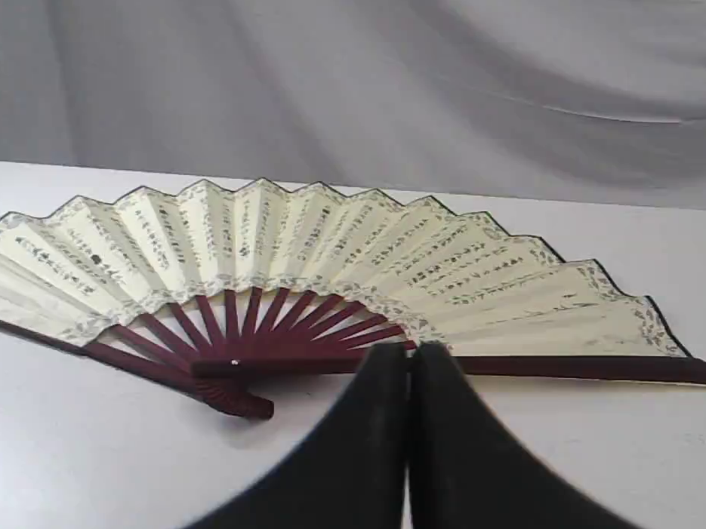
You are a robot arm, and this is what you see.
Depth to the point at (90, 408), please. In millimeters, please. ~424 mm
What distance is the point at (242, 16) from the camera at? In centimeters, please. ~136.0 cm
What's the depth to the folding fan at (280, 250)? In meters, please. ~0.576 m
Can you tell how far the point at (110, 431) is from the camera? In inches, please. ~16.1 in
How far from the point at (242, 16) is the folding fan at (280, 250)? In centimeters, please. ~93.2 cm
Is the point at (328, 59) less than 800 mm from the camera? Nope
